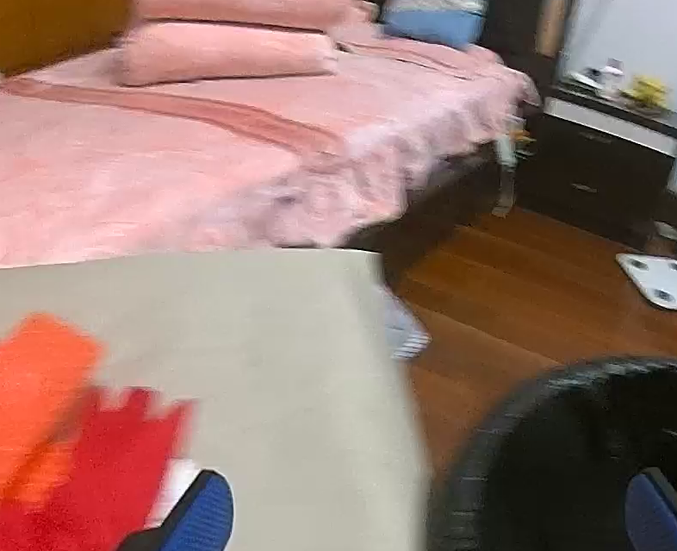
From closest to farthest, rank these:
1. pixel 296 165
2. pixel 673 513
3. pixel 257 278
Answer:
pixel 673 513 < pixel 257 278 < pixel 296 165

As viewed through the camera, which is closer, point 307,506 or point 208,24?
point 307,506

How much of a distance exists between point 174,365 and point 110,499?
0.147m

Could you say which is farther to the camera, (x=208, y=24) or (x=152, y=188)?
(x=208, y=24)

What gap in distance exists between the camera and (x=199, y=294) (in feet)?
1.397

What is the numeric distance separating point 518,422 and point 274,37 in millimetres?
1282

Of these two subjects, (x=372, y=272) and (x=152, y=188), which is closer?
(x=372, y=272)

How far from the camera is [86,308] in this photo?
405 millimetres

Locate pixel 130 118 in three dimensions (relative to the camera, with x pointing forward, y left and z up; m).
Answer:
(1.043, 0.452, 0.339)

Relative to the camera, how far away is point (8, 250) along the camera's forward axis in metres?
0.579

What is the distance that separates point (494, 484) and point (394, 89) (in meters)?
1.235

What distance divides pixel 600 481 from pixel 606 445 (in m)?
0.028

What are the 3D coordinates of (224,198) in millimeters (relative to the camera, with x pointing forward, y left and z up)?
(780, 173, 116)

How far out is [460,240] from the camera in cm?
157.6

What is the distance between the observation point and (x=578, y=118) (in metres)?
1.567

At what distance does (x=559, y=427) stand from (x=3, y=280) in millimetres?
496

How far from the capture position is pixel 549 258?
1.528 meters

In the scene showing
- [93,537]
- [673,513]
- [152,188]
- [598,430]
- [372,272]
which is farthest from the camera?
[152,188]

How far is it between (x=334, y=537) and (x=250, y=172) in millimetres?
669

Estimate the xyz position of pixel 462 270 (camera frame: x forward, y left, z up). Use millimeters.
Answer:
(1436, -341, 17)

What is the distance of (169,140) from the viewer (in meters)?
0.916

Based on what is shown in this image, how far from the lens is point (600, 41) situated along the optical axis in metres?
1.717

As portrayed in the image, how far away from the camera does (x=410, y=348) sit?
1.922ft
